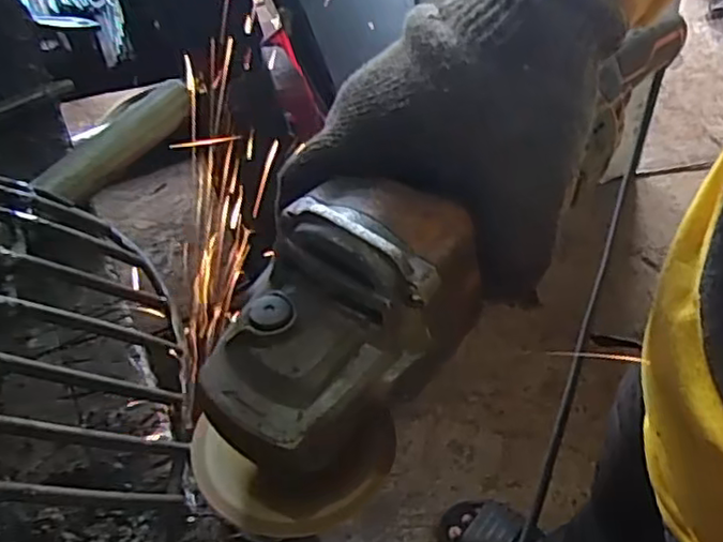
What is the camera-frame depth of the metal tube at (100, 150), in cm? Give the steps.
Edges: (55, 196), (186, 89)
Real size across the view ≈ 9.1 cm
Size in the image = √((186 − 55)² + (196 − 89)²) = 169 px
Focal length ≈ 700 px
Distance from the camera = focal length × real size / size in the image = 700 × 9.1 / 169 = 37.7 cm
